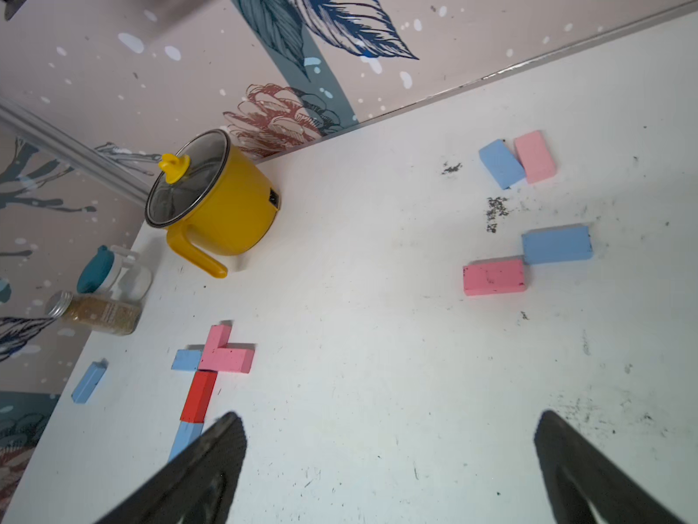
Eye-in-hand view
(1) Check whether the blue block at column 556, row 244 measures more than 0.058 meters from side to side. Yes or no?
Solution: No.
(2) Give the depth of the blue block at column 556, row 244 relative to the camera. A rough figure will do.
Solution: 0.30 meters.
